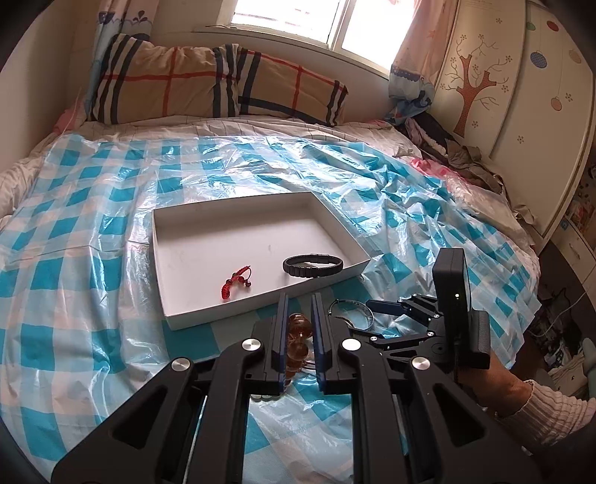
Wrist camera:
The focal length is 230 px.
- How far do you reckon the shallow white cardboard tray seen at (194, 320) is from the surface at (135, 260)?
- 0.126 metres.
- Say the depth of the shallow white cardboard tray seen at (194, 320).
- 0.217 metres.
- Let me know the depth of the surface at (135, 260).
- 0.251 metres.
